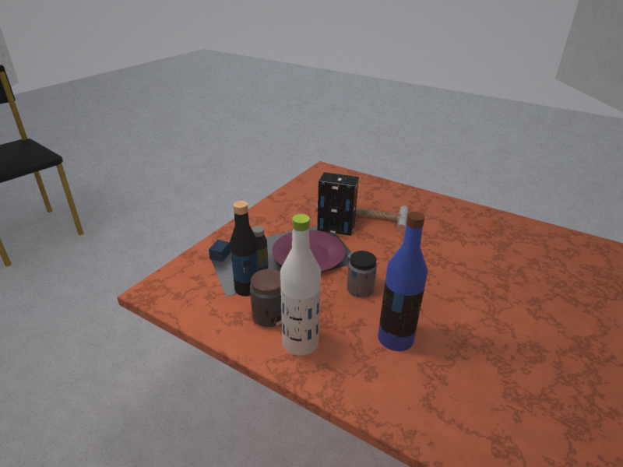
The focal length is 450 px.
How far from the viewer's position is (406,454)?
0.743m

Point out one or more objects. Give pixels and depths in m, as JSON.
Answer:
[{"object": "bottle", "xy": [403, 289], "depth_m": 0.837}, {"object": "block", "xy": [219, 251], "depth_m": 1.152}, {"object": "box", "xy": [337, 203], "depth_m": 1.235}]

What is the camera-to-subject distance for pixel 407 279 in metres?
0.824

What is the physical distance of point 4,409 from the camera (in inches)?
63.15

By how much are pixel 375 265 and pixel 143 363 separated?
118.6 centimetres

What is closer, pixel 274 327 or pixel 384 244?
pixel 274 327

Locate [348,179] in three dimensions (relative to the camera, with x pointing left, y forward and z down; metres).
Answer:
(-0.100, 1.224, -0.147)

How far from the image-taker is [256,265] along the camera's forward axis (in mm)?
1031

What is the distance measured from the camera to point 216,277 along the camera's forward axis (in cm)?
111.6

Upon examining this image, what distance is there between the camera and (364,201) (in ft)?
4.747

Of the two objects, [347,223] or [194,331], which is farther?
[347,223]

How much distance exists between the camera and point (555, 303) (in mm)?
1057

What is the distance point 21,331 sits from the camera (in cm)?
191.7

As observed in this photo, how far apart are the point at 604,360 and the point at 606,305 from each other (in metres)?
0.190

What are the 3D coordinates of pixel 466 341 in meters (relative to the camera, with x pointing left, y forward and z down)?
(-0.326, 0.952, 0.227)

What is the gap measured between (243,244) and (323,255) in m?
0.279

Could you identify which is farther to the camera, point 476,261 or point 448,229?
point 448,229

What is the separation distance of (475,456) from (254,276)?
521 mm
